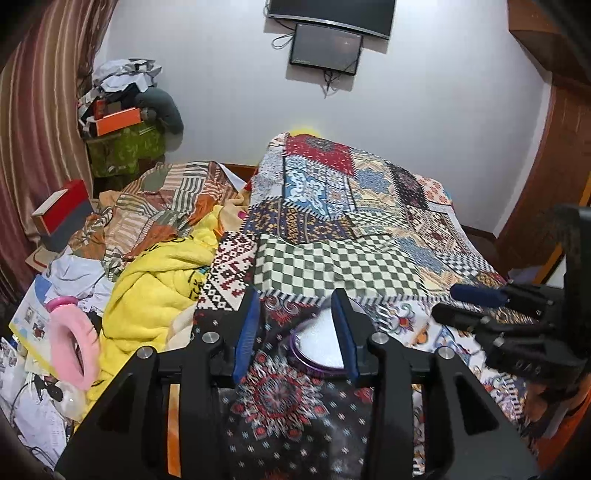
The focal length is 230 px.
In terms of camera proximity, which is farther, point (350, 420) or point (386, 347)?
point (350, 420)

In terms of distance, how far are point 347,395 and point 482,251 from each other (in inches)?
86.64

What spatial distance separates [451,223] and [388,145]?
0.92 meters

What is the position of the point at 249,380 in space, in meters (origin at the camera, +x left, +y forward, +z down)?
(0.050, 0.205, 0.152)

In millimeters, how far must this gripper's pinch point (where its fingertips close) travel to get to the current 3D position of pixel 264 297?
151

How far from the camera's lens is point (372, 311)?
28.2cm

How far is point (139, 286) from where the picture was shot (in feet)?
0.96

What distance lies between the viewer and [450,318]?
13.3cm

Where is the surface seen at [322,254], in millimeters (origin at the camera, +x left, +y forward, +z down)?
(-39, 341, 25)

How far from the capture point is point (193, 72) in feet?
3.53

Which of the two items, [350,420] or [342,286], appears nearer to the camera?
[350,420]

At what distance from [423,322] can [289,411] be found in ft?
0.69

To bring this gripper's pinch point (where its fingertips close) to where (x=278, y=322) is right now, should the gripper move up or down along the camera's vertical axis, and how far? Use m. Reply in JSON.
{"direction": "down", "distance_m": 0.061}

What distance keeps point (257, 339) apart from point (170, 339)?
0.397ft

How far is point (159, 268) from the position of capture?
322mm

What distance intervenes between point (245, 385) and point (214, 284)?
0.14 metres

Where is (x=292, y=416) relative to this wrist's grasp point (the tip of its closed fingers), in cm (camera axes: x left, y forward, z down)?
(0.4, 4.1, 14.0)

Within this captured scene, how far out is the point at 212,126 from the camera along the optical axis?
1333mm

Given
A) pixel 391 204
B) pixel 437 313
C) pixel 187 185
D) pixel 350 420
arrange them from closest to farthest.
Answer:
pixel 437 313
pixel 350 420
pixel 391 204
pixel 187 185

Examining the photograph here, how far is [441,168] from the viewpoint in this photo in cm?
143.3

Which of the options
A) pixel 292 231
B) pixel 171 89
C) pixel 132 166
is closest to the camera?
pixel 292 231

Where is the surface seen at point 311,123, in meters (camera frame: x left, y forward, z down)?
(-0.097, 1.326, -0.735)

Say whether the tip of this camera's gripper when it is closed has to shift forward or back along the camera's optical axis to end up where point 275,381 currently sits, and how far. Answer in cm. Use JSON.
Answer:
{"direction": "forward", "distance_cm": 7.2}

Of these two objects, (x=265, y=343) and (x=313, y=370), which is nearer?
(x=313, y=370)

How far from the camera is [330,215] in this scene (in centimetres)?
57.5

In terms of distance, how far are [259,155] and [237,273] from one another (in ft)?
4.37

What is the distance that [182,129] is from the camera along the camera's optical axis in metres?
1.32
